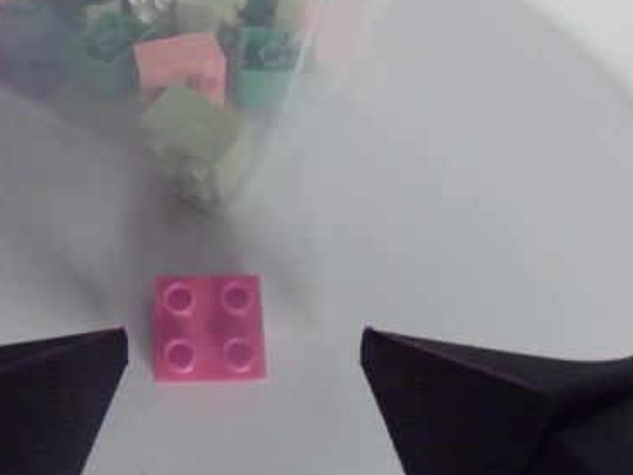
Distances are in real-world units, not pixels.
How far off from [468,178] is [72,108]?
18.8 centimetres

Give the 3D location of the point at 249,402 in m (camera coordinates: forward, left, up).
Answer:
(0.116, 0.020, -0.053)

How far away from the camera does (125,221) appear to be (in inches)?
5.09

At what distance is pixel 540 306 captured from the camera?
161 mm

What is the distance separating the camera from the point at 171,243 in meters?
0.131

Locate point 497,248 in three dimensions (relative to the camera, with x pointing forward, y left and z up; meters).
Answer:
(0.167, -0.085, -0.005)

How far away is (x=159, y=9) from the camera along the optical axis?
0.142 metres

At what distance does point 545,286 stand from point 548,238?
2.8cm

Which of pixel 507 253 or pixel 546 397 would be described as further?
pixel 507 253

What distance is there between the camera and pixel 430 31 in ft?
0.759

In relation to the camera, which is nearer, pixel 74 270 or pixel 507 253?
pixel 74 270

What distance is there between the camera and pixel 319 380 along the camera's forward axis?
0.125 metres

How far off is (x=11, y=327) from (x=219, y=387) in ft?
0.255

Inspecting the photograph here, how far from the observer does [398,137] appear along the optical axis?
7.00 inches

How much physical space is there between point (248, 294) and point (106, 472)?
0.249ft

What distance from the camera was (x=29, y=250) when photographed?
11.5 cm

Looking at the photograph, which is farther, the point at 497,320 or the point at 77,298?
the point at 497,320

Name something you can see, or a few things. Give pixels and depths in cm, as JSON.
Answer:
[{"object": "pink brick", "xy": [210, 327], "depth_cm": 10.3}]
